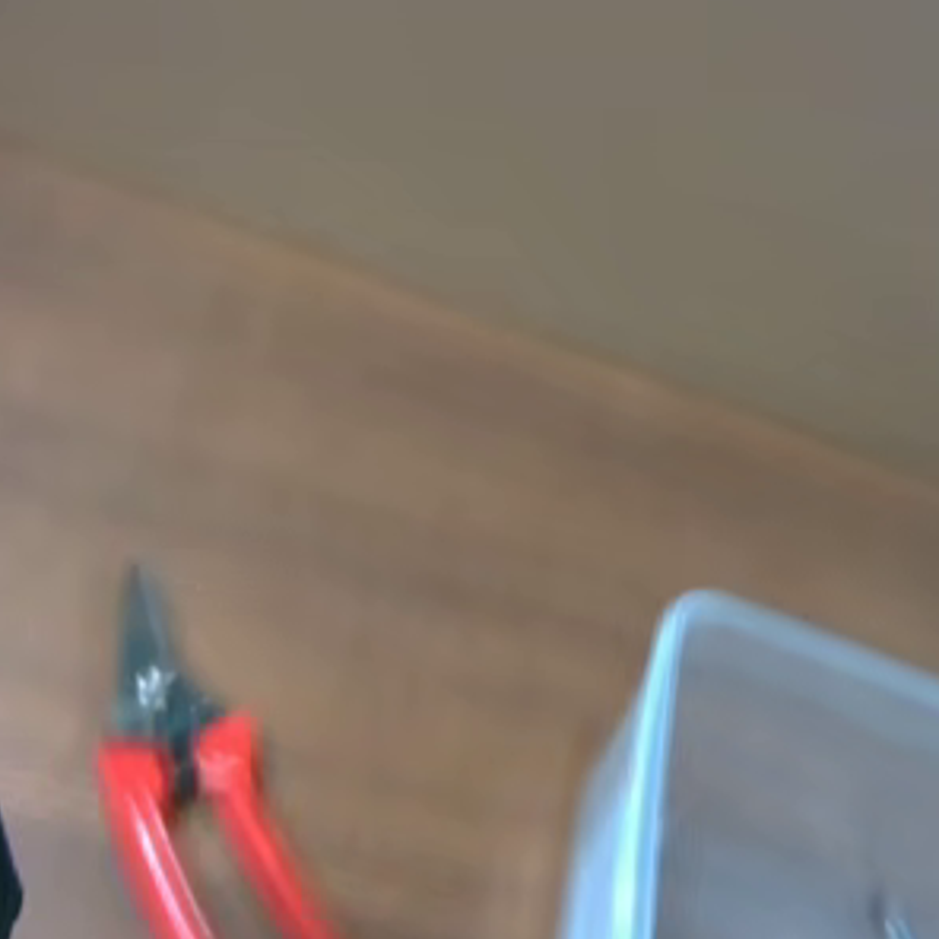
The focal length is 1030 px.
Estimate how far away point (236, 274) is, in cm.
56.9
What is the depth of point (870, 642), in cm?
51.8
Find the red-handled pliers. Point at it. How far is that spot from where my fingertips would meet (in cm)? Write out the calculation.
Where the fingertips would meet: at (497, 844), depth ≈ 9.5 cm
Red-handled pliers: at (176, 759), depth ≈ 33.4 cm
Ahead = object depth - fingertip depth = 33.4 - 9.5 = 23.9 cm
Right of the fingertips ≈ -10.7 cm
Down from the fingertips ≈ 5.7 cm
Distance = sqrt(ahead^2 + right^2 + down^2) = sqrt(23.9^2 + (-10.7)^2 + 5.7^2) = 26.8 cm
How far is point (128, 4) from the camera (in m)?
0.542
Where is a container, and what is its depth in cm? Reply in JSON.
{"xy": [804, 778], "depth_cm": 37.4}
